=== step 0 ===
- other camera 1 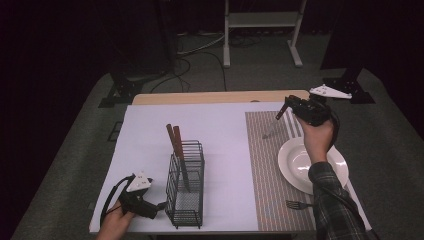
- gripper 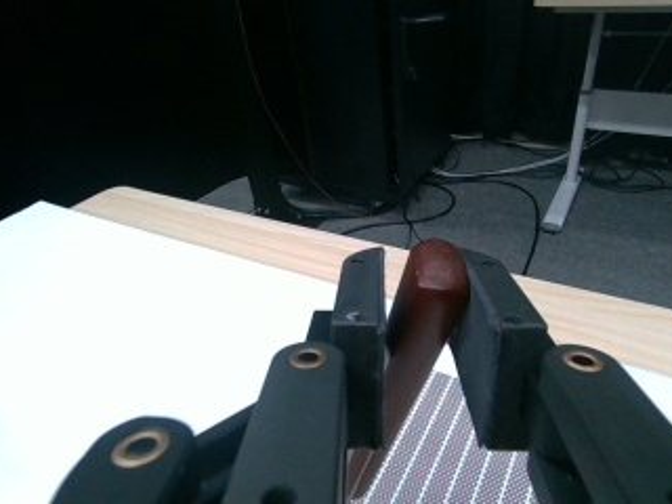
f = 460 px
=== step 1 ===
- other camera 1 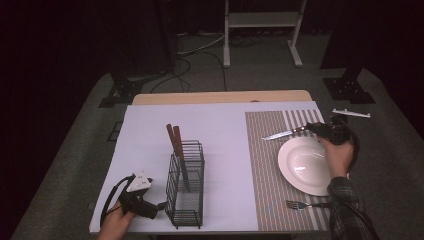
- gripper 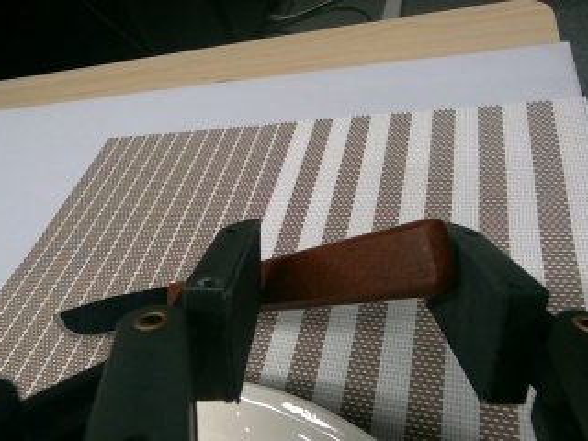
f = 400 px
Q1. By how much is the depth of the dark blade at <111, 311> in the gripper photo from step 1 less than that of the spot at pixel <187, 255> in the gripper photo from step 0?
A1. 0.294 m.

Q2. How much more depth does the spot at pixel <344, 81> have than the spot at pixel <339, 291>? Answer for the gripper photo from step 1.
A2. ~0.165 m.

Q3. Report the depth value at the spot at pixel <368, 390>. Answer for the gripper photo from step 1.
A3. ~0.143 m.

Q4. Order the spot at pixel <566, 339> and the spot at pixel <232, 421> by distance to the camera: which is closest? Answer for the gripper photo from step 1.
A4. The spot at pixel <566, 339>.

